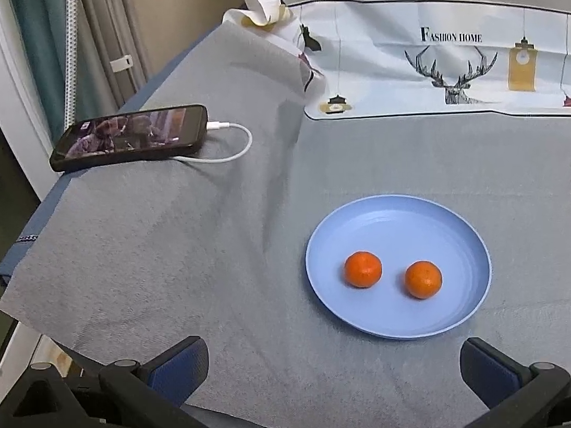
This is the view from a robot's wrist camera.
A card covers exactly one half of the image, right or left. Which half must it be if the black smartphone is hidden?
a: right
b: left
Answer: b
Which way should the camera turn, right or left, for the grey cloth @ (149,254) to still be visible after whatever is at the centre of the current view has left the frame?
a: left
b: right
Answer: a
